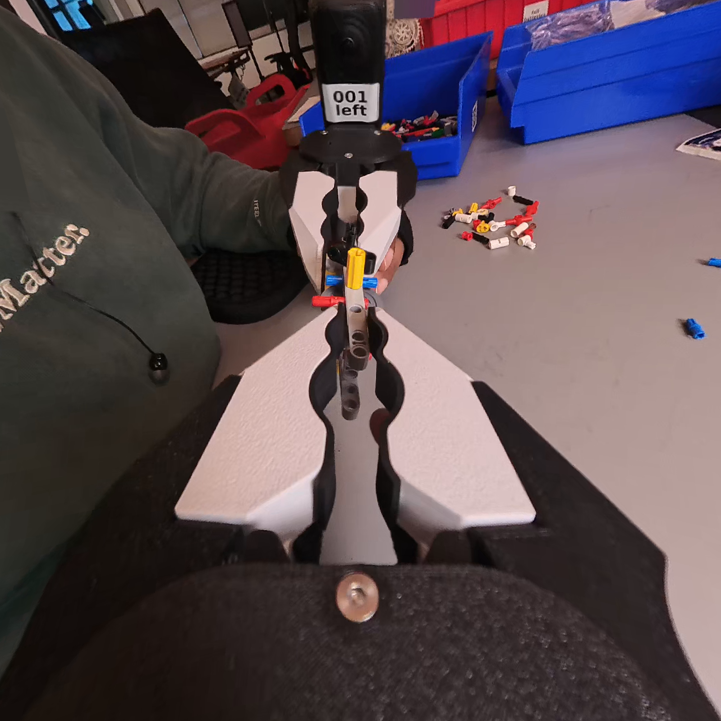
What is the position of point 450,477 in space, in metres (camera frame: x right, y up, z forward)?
(0.017, -0.022, 0.071)

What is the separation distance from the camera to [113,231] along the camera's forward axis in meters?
0.260

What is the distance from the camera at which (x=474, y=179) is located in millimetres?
437

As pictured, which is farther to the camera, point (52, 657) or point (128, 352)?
point (128, 352)

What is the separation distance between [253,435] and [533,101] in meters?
0.527

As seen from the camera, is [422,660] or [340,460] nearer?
[422,660]

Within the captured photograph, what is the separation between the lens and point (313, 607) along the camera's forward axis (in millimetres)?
50

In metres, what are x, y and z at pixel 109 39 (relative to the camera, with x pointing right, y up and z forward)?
(-0.647, 0.830, 0.893)

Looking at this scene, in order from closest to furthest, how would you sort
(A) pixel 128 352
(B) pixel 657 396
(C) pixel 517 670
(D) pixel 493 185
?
1. (C) pixel 517 670
2. (B) pixel 657 396
3. (A) pixel 128 352
4. (D) pixel 493 185

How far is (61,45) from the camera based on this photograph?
11.15 inches

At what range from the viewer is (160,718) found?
42mm

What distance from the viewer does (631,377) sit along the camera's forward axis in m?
0.216

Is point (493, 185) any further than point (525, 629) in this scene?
Yes

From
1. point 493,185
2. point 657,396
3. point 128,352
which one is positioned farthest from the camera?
point 493,185

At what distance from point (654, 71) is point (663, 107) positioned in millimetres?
46

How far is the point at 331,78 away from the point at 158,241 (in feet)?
0.614

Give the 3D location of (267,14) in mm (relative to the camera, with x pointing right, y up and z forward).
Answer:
(-1064, 3962, 3936)

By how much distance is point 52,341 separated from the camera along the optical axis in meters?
0.204

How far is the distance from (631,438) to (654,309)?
0.350 feet

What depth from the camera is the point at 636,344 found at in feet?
0.751

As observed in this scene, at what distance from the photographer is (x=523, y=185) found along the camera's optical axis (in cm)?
39.7

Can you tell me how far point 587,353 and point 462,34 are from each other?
712mm

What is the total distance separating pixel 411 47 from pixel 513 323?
0.649m
